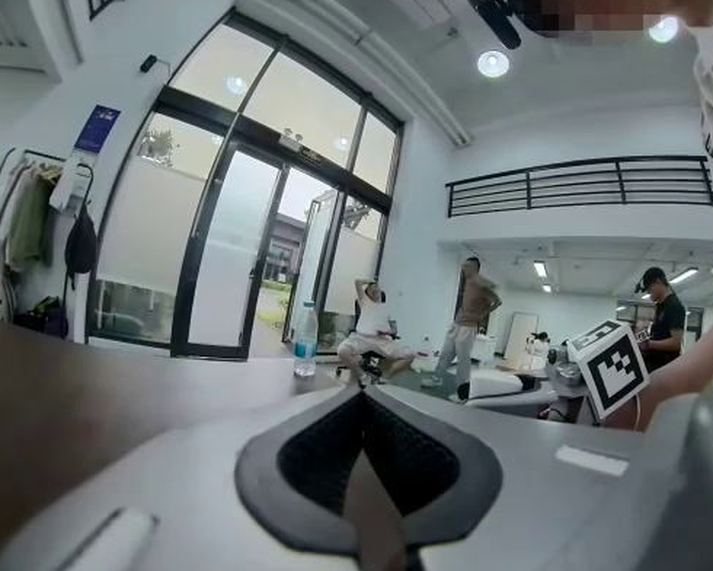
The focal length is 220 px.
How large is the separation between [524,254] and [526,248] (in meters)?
0.42

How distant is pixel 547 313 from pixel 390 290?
219.27 inches

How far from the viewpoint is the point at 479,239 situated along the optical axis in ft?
11.09

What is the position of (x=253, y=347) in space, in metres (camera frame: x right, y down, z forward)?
(-1.304, 0.788, 2.620)

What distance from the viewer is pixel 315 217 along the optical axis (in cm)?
315.5

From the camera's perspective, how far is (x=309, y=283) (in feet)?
9.74

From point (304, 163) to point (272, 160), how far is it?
0.40 meters

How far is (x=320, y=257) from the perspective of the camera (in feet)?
9.32

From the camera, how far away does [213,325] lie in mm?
2117

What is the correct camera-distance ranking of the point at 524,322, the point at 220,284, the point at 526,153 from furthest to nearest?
the point at 524,322
the point at 526,153
the point at 220,284

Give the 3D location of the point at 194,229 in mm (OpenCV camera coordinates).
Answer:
(-1592, -542, 1857)

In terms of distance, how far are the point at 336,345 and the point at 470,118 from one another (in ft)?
16.75

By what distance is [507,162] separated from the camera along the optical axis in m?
3.17

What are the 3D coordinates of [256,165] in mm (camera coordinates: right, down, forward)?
(-1141, -1361, 2207)

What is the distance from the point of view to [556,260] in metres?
3.49

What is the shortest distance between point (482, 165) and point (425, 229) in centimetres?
178.7

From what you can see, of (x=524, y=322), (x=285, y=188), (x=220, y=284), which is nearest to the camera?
(x=220, y=284)

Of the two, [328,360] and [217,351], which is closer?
[217,351]

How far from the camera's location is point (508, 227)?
3.01 meters

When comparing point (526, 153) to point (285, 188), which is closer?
point (285, 188)

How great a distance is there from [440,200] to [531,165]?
1767 mm

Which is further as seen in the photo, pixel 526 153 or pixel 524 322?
pixel 524 322

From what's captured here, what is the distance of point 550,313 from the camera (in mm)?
5178
